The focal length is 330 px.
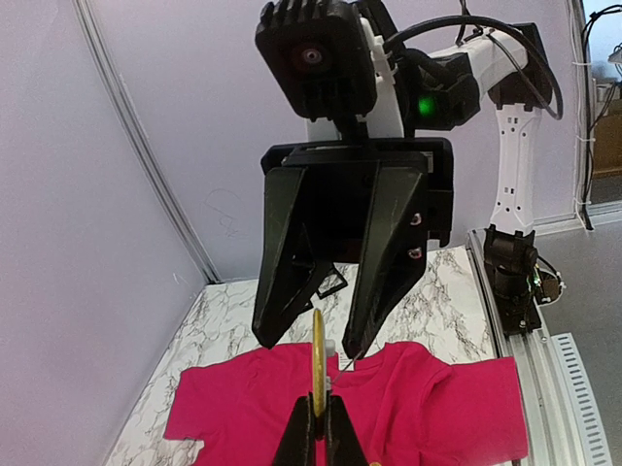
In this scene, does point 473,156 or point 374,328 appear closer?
point 374,328

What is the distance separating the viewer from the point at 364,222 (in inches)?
6.63

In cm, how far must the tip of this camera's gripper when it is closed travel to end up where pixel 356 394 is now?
42.4

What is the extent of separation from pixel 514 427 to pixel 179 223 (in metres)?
0.881

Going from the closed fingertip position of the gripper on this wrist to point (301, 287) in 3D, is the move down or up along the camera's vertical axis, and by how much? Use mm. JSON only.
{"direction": "up", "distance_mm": 30}

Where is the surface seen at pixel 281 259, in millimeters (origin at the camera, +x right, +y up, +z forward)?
(-14, -8, 132)

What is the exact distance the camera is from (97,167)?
2.052 feet

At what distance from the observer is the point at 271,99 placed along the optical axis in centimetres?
64.1

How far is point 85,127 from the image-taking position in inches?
23.32

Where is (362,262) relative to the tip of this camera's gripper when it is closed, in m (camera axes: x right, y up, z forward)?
(0.016, 0.044, 0.030)

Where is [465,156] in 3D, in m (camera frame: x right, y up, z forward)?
(0.313, 0.175, 0.631)

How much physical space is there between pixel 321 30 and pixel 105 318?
71.6 cm

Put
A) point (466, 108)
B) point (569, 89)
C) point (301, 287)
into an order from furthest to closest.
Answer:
point (569, 89), point (466, 108), point (301, 287)

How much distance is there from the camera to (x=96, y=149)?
0.626 m

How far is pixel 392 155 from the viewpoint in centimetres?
15.1

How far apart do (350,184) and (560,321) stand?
50.7 centimetres

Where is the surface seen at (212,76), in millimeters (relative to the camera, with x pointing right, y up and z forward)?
(-229, 357, 632)

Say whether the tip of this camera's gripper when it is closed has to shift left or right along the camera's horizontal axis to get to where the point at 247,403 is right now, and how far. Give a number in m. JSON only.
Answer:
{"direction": "left", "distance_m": 0.123}

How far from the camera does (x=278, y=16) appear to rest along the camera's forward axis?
0.309ft

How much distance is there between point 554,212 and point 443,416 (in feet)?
1.770

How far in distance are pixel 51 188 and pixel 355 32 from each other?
686 millimetres

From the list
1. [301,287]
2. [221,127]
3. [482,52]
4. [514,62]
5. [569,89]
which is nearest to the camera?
[301,287]

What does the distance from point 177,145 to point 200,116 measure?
10.8 centimetres

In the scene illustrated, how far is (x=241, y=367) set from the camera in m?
0.595

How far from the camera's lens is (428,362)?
0.463 metres

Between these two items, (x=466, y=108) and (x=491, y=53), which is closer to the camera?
(x=466, y=108)

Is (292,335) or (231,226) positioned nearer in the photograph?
(292,335)
